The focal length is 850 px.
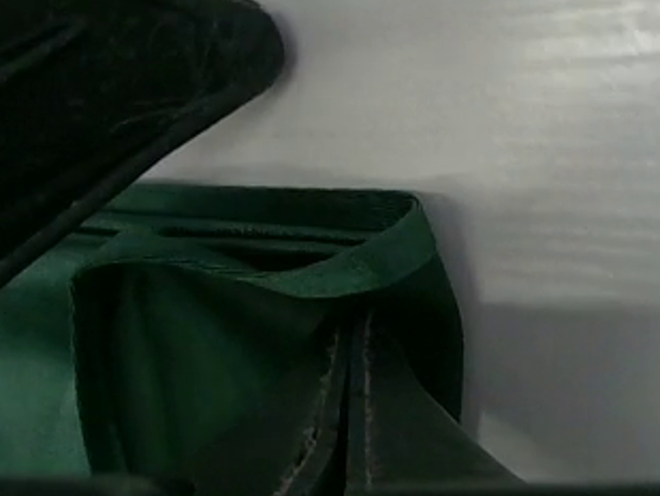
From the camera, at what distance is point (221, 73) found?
13.9 centimetres

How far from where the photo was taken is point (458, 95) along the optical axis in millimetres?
133

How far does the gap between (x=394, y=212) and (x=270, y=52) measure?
34 mm

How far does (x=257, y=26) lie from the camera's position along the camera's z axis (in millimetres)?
140

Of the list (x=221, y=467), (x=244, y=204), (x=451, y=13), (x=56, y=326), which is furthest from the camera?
(x=56, y=326)

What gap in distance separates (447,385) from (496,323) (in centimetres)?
1.4

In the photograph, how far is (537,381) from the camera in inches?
5.39

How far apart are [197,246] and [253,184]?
0.64 inches

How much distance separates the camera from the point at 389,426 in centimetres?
9.3

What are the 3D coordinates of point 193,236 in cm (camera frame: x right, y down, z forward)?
(-2.6, -0.2, 16.8)

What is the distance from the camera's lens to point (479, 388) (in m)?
0.143

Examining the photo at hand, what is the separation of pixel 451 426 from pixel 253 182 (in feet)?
0.263

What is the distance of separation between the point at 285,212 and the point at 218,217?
0.055 ft

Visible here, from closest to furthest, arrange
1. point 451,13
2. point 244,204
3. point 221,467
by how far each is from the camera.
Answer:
point 221,467 < point 451,13 < point 244,204

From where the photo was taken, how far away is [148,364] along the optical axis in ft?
0.606

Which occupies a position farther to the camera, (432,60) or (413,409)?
(432,60)

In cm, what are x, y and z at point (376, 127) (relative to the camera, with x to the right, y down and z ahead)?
(0.8, -2.0, 14.3)

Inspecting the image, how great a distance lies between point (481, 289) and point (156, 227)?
6.9cm

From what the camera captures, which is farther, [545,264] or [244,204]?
[244,204]

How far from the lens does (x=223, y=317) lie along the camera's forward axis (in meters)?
0.169

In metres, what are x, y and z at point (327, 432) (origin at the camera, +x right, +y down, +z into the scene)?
(0.000, 0.020, 0.093)

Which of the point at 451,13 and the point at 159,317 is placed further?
the point at 159,317

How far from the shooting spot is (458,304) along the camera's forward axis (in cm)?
14.2
